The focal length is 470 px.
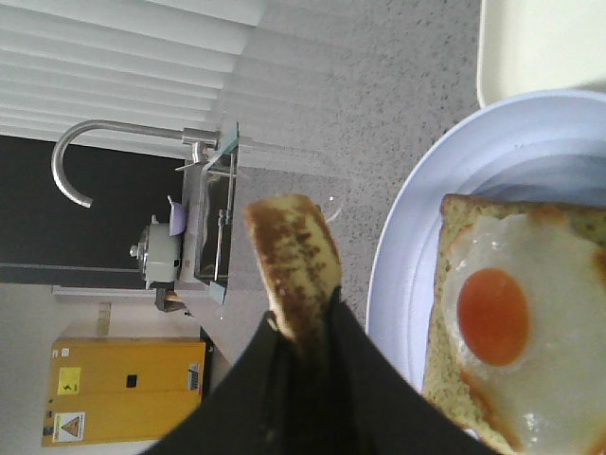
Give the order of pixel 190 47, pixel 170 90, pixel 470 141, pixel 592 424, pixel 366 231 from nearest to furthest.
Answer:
pixel 592 424 → pixel 470 141 → pixel 366 231 → pixel 190 47 → pixel 170 90

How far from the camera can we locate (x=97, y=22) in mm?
888

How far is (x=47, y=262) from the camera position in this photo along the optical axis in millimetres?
1912

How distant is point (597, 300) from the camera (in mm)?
149

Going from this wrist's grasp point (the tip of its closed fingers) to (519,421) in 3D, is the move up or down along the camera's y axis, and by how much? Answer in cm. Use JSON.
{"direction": "down", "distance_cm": 4.2}

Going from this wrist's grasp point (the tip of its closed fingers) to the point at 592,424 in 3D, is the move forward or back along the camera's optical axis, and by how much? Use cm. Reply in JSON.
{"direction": "forward", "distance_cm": 2.8}

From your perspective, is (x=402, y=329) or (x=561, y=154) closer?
(x=561, y=154)

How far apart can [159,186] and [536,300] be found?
6.519 feet

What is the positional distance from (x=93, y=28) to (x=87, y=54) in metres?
0.12

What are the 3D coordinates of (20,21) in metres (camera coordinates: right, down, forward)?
(-0.547, -0.381, 0.919)

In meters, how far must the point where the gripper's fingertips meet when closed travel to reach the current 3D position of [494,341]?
0.10

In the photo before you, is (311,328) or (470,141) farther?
(470,141)

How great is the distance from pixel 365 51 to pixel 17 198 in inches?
73.68

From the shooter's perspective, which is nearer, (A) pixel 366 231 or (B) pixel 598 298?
(B) pixel 598 298

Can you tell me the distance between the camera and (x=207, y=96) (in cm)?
128.0

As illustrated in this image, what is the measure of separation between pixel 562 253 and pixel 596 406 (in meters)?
0.05

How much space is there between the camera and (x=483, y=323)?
0.19m

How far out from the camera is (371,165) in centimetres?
37.2

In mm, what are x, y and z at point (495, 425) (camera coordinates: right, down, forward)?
(77, 82, 186)

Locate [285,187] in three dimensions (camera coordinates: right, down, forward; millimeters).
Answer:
(-18, -36, 580)

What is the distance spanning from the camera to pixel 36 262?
6.229 feet

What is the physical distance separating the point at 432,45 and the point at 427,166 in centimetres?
10.9

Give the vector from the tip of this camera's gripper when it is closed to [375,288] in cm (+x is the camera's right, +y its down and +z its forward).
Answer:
(4.4, 1.3, 17.6)

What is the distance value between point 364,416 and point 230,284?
83.7cm

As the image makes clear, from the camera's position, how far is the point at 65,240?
1927 millimetres

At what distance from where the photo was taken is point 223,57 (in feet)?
3.42

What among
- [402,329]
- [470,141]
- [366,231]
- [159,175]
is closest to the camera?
[470,141]
